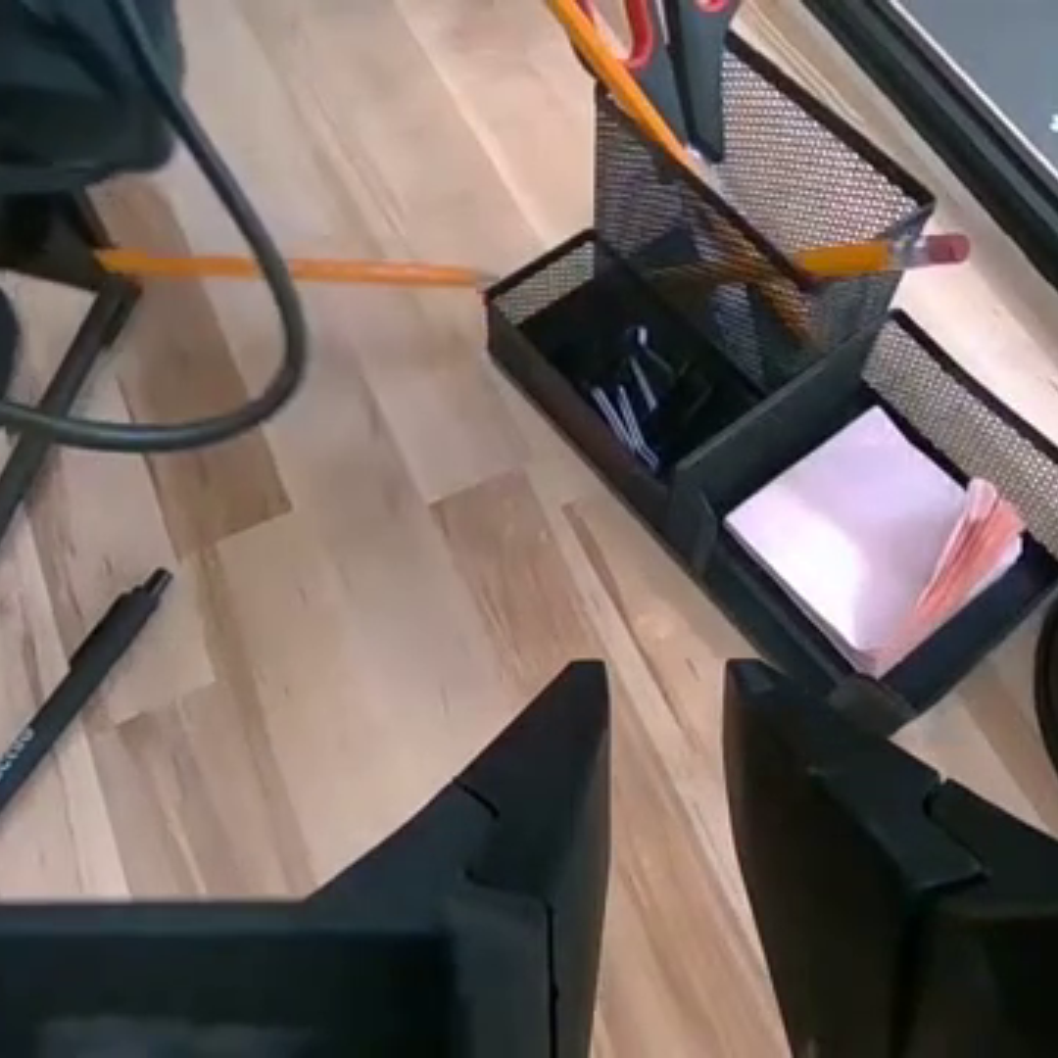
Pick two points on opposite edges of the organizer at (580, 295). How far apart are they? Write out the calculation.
Real span: about 19.3 cm
Opposite edges: (617, 251), (1001, 636)
Apparent span = sqrt((1001 - 617)^2 + (636 - 251)^2) = 544 px
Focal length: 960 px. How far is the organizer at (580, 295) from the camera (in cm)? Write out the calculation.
Distance = focal length * real span / apparent span = 960 * 19.3 / 544 = 34.1 cm
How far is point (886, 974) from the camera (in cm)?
6.4
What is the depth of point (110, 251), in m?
0.38
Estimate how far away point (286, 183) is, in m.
0.41
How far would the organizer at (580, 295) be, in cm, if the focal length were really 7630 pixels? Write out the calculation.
Distance = focal length * real span / apparent span = 7630 * 19.3 / 544 = 270.7 cm
